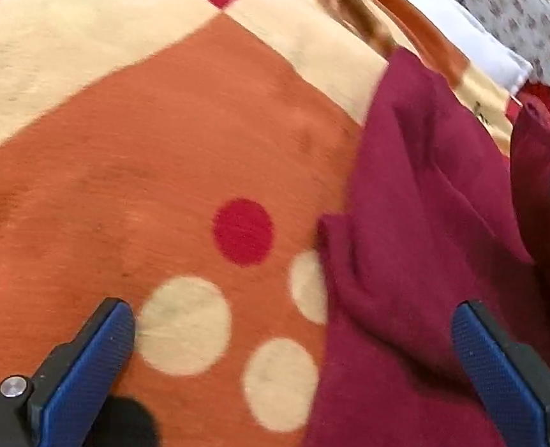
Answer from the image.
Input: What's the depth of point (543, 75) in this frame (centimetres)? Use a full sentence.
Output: Measured from the camera, point (543, 75) is 77.2 cm away.
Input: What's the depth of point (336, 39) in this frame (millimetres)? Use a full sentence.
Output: Point (336, 39) is at a depth of 250 mm.
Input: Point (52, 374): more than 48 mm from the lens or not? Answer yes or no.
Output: yes
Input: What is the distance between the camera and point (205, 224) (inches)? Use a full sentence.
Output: From where the picture was taken, point (205, 224) is about 5.9 in away.
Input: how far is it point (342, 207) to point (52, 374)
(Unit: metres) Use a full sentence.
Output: Point (342, 207) and point (52, 374) sit about 0.160 m from each other.
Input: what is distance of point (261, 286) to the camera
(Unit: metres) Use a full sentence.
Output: In camera coordinates, point (261, 286) has a depth of 0.151 m.
